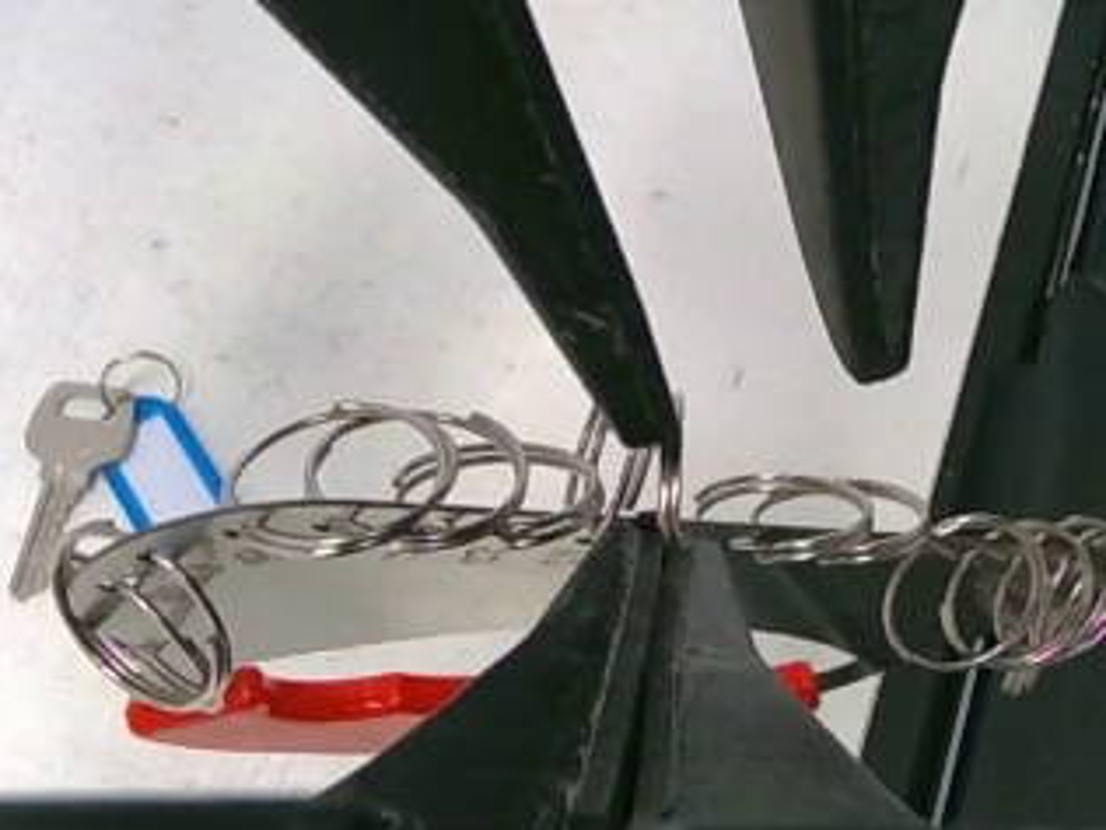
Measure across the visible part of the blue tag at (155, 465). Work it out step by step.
True size ≈ 2.2 cm
Endpoints: (114, 492), (196, 439)
Apparent size = sqrt((196 - 114)^2 + (492 - 439)^2) = 98 px
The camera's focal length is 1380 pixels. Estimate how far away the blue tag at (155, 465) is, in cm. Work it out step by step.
Distance = focal length * true size / apparent size = 1380 * 2.2 / 98 = 31.0 cm
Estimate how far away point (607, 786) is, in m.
0.082
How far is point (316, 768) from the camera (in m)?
0.302
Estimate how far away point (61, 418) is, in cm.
32.4
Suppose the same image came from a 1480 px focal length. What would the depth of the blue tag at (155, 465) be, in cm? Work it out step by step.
Distance = focal length * true size / apparent size = 1480 * 2.2 / 98 = 33.2 cm
